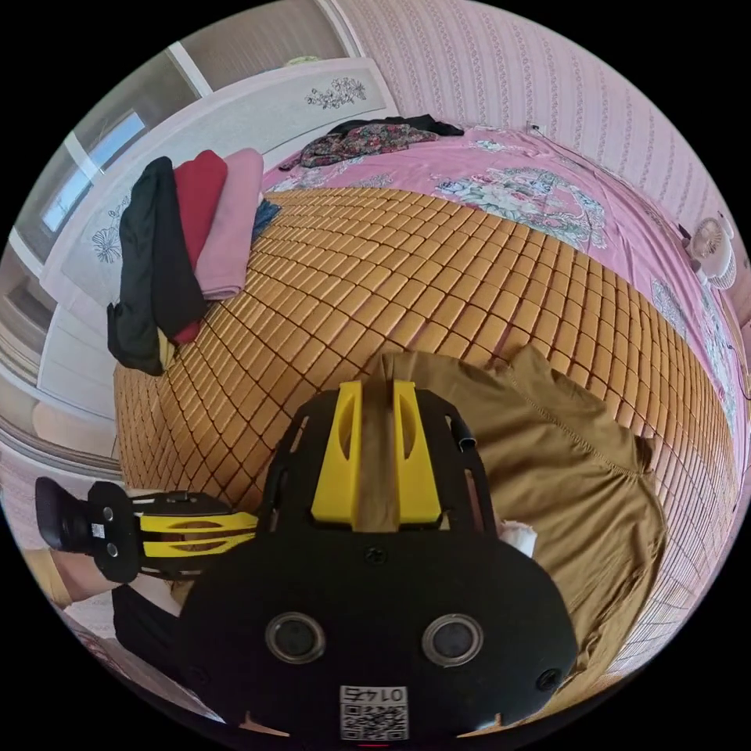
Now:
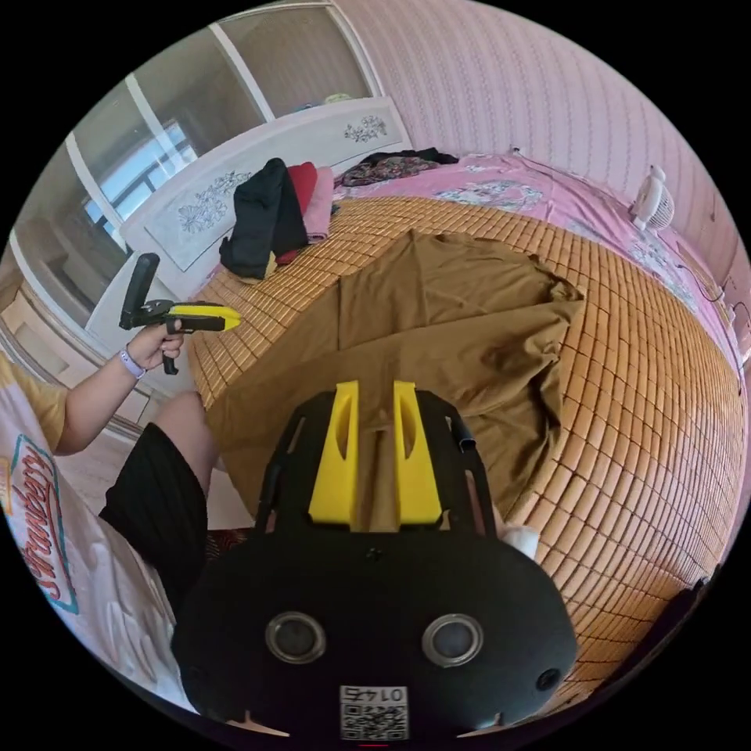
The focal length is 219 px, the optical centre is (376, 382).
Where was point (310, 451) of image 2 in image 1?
on the gripper
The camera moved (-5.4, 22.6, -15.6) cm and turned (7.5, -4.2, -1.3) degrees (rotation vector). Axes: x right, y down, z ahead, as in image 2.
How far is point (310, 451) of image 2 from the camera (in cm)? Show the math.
Match in image 1: it moves with the camera, so can't triangulate
Depth: about 7.6 cm
